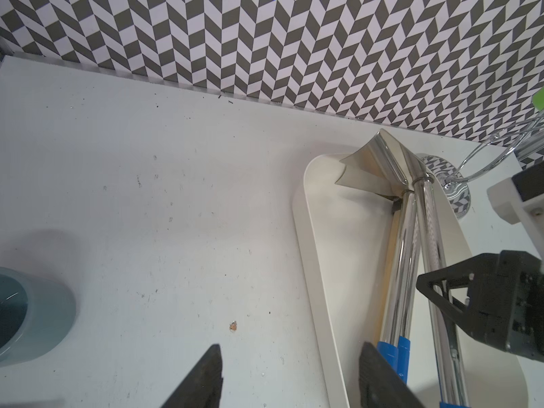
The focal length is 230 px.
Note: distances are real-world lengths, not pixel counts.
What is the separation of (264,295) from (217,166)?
8.28 inches

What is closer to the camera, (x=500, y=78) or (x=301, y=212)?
(x=301, y=212)

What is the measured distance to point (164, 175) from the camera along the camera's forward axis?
1.172ft

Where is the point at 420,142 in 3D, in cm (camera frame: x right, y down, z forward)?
(36.9, -14.2, 57.2)

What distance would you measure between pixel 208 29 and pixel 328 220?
1.178ft

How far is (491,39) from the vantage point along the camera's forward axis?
433mm

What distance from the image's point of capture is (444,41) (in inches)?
16.98

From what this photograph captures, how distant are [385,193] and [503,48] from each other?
352 mm

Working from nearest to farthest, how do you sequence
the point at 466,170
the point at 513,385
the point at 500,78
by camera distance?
the point at 513,385 → the point at 500,78 → the point at 466,170

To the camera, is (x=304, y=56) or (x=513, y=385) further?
(x=304, y=56)

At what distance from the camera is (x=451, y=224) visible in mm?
373

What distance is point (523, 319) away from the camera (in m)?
0.152

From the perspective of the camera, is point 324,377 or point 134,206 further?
point 134,206

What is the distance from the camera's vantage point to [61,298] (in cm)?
23.2

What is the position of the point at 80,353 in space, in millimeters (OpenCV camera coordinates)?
(-212, 154, 246)

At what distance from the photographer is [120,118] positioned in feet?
1.248

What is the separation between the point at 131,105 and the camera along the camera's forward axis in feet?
1.297

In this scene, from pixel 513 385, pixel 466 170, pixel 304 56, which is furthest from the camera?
pixel 466 170

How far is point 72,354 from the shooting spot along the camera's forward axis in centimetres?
24.4

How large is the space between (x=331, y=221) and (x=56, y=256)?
0.388 metres

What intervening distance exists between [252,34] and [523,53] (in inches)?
20.87

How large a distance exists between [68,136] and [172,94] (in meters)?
0.172

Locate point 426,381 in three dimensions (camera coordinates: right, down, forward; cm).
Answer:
(22.7, 24.5, 32.2)
